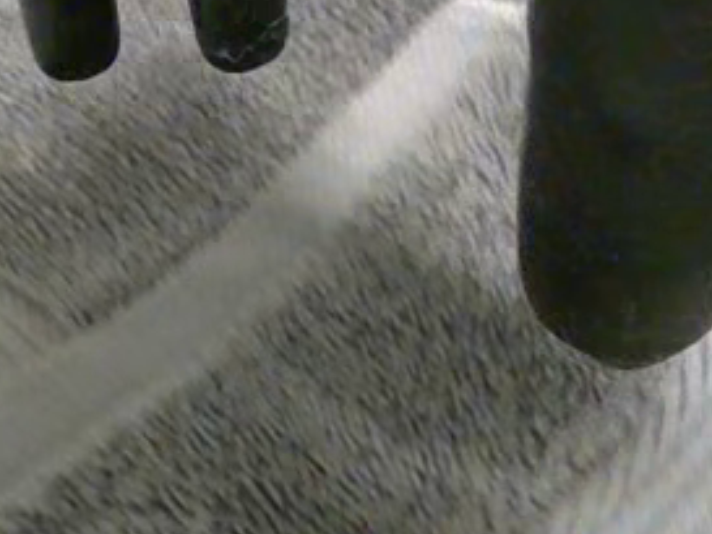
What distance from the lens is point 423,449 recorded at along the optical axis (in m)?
0.135

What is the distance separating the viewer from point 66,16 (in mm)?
153

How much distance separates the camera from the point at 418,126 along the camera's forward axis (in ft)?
0.580

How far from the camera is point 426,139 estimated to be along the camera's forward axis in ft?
0.570

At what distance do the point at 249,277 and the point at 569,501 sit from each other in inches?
2.49

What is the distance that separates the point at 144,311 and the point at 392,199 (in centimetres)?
4.4

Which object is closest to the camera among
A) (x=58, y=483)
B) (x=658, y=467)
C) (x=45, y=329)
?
(x=658, y=467)

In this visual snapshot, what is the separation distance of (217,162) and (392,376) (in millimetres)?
63

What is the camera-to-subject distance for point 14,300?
17.9 centimetres

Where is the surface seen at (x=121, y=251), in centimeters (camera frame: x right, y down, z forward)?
(-4.2, -0.3, 17.9)

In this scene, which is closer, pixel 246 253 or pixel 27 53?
pixel 246 253

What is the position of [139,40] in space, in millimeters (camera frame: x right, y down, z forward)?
(-49, -51, 226)

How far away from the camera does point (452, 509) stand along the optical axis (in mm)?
128

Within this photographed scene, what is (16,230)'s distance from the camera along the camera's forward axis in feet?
0.631

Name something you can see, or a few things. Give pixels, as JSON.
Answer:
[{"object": "pale woven band", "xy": [16, 441]}]

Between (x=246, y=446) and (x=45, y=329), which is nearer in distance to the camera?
(x=246, y=446)

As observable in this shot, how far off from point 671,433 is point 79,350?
0.091 meters

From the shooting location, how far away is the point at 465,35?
19.0cm
